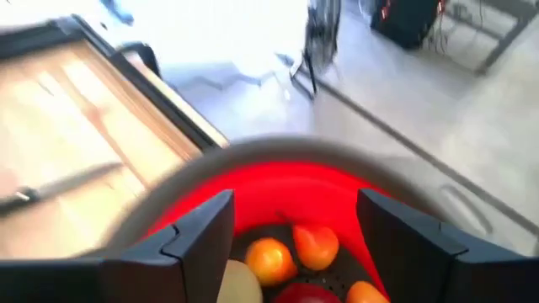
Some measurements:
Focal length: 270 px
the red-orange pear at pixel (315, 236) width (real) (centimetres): 3
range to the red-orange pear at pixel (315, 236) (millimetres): 188
